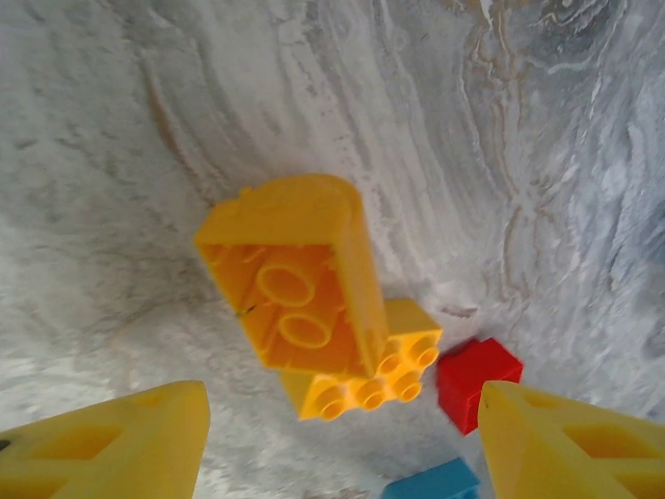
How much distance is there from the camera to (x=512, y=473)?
76mm

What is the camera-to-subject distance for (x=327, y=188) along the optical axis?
3.54 inches

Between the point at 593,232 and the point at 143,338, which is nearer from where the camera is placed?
the point at 143,338

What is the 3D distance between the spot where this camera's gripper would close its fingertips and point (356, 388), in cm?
4.2

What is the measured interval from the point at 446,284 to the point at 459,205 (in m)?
0.035

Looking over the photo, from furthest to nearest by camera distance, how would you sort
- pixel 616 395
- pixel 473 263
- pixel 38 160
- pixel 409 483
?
1. pixel 616 395
2. pixel 409 483
3. pixel 473 263
4. pixel 38 160

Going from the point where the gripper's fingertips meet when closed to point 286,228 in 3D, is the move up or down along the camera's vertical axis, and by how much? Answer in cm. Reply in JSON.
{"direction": "up", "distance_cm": 3.9}

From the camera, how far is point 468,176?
13.5 centimetres

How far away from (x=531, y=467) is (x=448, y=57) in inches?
3.84

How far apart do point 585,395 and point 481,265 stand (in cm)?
24.2

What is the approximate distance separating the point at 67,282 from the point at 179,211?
2.9 cm

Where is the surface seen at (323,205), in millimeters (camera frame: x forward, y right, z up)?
(83, -3, 9)

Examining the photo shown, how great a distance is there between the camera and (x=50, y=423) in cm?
6.9

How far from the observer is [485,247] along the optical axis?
0.526 ft

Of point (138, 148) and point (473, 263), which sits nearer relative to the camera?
point (138, 148)

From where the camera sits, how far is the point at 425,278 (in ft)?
0.498

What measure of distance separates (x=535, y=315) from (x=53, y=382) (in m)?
0.206

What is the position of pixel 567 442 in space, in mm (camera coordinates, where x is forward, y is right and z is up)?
(63, 36, -30)

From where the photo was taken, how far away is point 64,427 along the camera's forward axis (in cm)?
6.9

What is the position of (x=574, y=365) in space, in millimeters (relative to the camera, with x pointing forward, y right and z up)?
(277, 162, -79)

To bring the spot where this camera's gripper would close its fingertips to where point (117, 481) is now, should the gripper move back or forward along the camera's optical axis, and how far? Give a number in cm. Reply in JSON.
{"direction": "back", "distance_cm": 3.4}

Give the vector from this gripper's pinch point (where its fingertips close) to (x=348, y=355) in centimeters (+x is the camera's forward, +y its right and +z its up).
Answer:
(1.1, 0.2, 0.8)

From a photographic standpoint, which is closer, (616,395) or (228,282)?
(228,282)

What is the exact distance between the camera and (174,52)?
7.9cm

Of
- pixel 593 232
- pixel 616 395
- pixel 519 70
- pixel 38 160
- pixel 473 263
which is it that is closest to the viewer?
pixel 38 160

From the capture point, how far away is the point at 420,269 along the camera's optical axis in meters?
0.148

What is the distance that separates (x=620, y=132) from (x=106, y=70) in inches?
7.19
